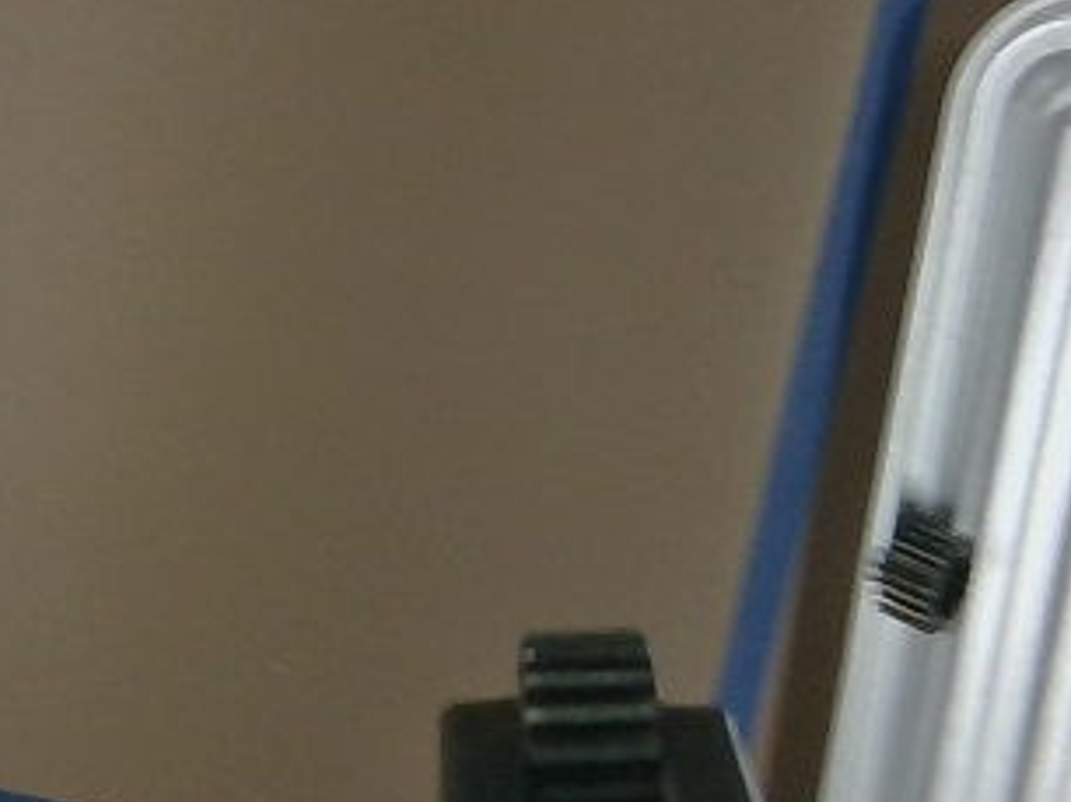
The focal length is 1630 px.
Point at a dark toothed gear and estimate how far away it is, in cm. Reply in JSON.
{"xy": [586, 681], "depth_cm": 14.6}
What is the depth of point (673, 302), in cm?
33.4
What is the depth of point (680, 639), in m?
0.351
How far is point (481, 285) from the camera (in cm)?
33.6
